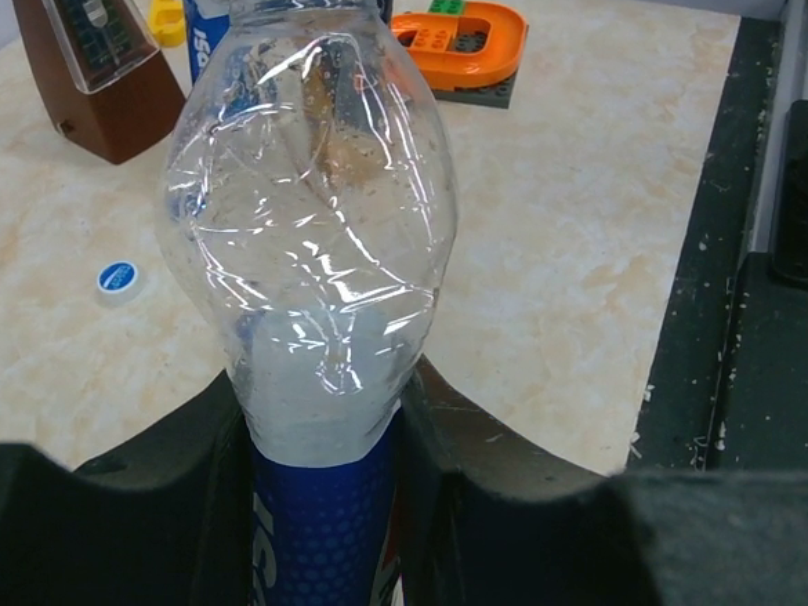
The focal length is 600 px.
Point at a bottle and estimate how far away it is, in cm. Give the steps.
Location: (308, 213)
Opposite edges: (174, 274), (442, 274)
Size in the image = 442 - 174 = 268 px
Real size ≈ 4.4 cm
Depth = focal length × real size / size in the image = 600 × 4.4 / 268 = 9.9 cm
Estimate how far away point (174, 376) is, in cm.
37.2
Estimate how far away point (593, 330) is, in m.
0.369
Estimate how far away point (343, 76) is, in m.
0.094
